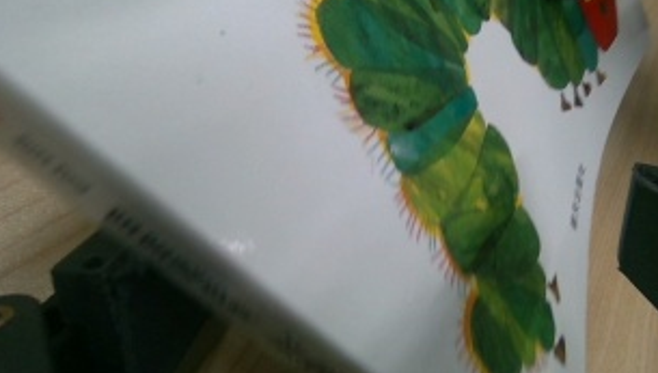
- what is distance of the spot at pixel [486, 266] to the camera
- Roughly 3.8 inches.
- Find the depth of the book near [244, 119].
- Around 2.5 inches.
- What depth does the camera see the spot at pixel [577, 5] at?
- The depth is 6.1 inches.
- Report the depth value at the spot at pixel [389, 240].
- Looks like 2.9 inches.
